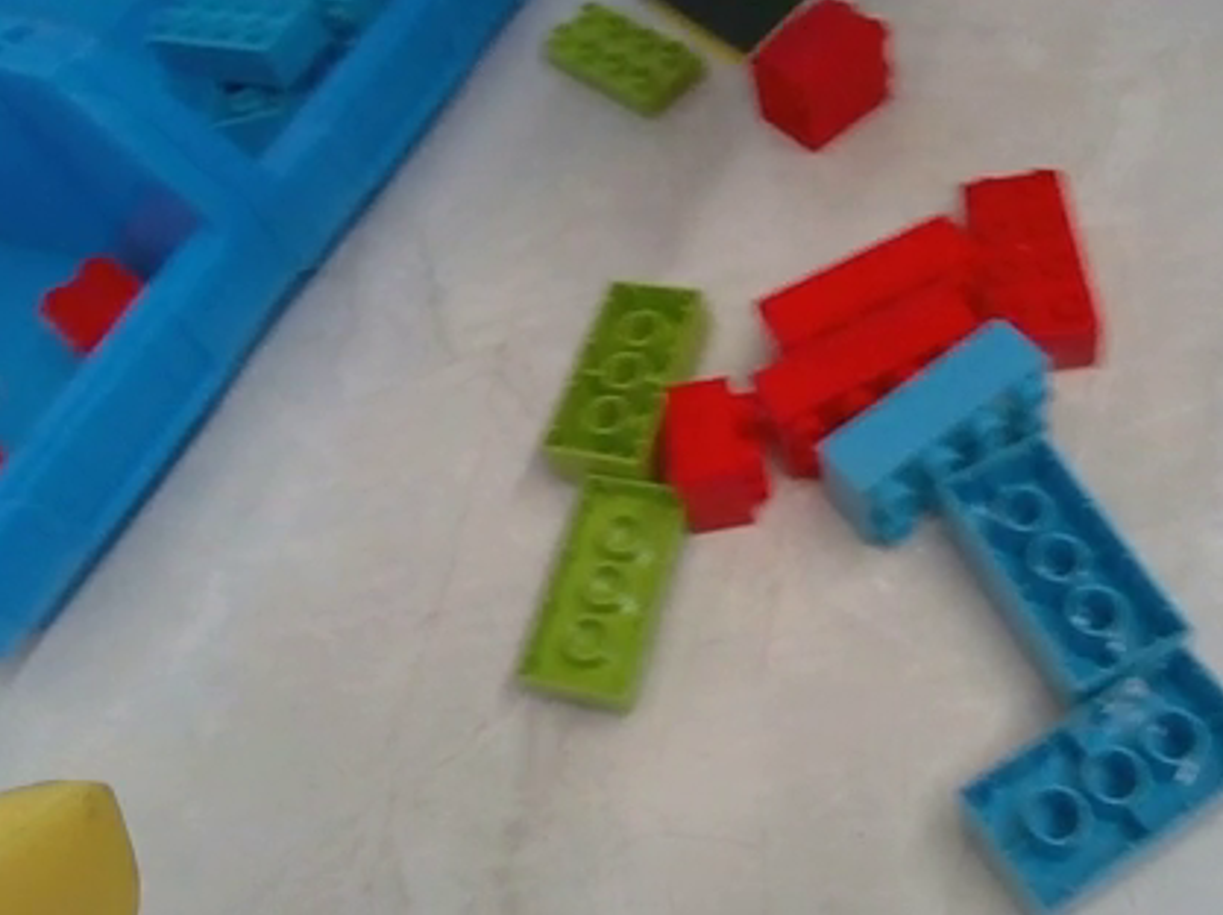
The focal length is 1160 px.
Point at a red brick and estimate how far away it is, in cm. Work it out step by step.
Position in the image: (822, 71)
Edges: (770, 121), (880, 20)
Apparent span = √((880 − 770)² + (121 − 20)²) = 149 px
Physical span ≈ 5.1 cm
Depth = focal length × physical span ÷ apparent span = 1160 × 5.1 ÷ 149 = 39.7 cm
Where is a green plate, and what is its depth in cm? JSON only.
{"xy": [629, 54], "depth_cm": 44.3}
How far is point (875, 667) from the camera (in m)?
0.301
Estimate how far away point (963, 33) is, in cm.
42.8
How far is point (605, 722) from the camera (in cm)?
30.8
